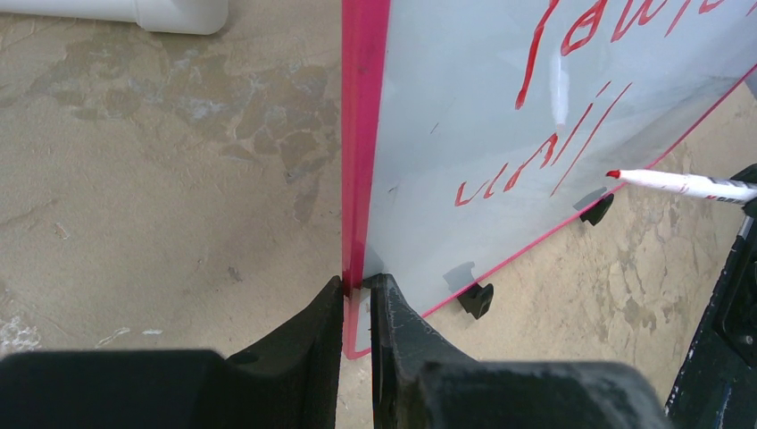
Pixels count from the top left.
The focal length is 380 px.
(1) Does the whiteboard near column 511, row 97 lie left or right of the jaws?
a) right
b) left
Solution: a
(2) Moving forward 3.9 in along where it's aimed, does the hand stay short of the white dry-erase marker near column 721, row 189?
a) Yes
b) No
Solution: b
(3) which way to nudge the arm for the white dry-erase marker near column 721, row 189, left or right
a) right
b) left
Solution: a
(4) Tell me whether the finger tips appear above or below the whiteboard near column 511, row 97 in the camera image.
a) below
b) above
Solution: a
